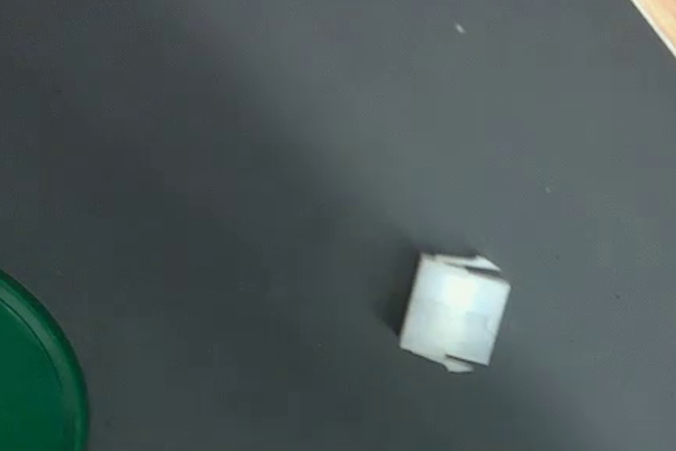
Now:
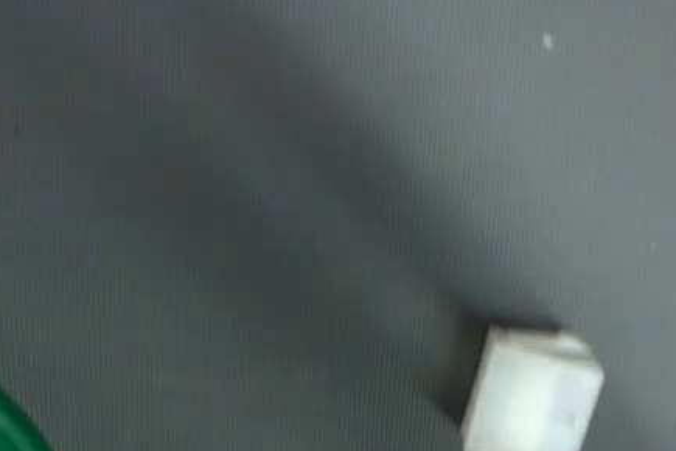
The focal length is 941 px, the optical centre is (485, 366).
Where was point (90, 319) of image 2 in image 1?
[107, 242]
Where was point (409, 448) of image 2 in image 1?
[358, 353]
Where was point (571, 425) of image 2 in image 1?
[485, 327]
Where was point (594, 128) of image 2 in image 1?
[498, 95]
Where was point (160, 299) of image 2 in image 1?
[162, 227]
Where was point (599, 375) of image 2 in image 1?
[506, 287]
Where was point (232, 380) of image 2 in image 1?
[217, 294]
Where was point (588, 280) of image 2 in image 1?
[497, 216]
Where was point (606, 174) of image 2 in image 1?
[509, 131]
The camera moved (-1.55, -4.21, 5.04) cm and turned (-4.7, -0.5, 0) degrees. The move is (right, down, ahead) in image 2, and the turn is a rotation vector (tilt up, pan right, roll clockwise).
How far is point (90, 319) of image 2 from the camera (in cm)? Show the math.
Match in image 1: (107, 242)
Lens distortion: small
Corrected for the turn = (107, 242) rotated by (4.7, 0.5, 0) degrees = (111, 163)
Shift in y = 163 − 319 = -156 px
Pixels from centre = 163 − 366 = -203 px
Depth = (focal length × move down − pixels from centre × move ahead) ÷ shift = (941 × (-4.21) − (-203) × 5.04) ÷ (-156) = (-3961.61 − (-1023.12)) ÷ (-156) = -2938.49 ÷ (-156) = 18.8 cm
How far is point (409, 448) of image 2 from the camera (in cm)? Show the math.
Match in image 1: (358, 353)
Lens distortion: small
Corrected for the turn = (358, 353) rotated by (4.7, 0.5, 0) degrees = (366, 276)
Shift in y = 276 − 448 = -172 px
Pixels from centre = 276 − 366 = -90 px
Depth = (focal length × move down − pixels from centre × move ahead) ÷ shift = (941 × (-4.21) − (-90) × 5.04) ÷ (-172) = (-3961.61 − (-453.6)) ÷ (-172) = -3508.01 ÷ (-172) = 20.4 cm
